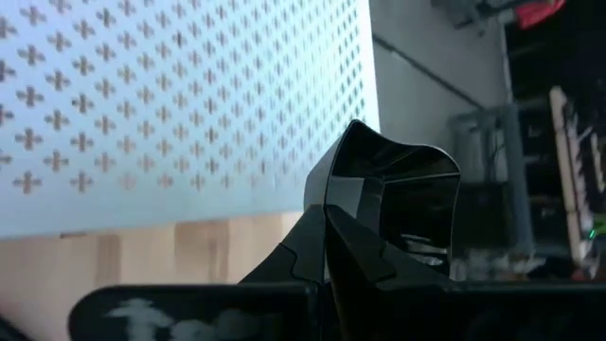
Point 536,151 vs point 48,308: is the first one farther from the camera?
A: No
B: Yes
B
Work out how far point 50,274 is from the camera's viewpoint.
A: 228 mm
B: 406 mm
A
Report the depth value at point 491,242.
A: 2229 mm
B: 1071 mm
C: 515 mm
A
